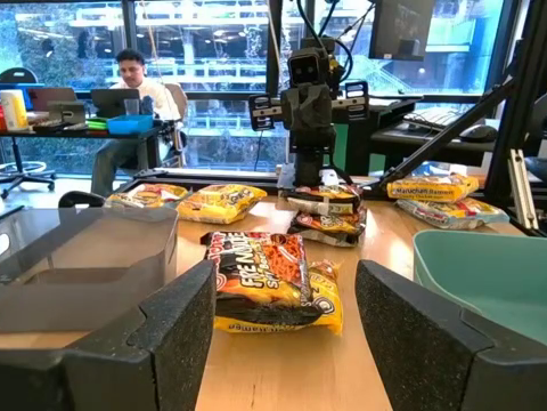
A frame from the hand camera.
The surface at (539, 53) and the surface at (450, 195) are twenty-eight centimetres apart.
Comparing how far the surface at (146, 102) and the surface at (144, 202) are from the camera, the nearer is the surface at (144, 202).
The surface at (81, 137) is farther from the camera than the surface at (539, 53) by one hundred twenty-seven centimetres.
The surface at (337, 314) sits thirty-five centimetres from the camera.
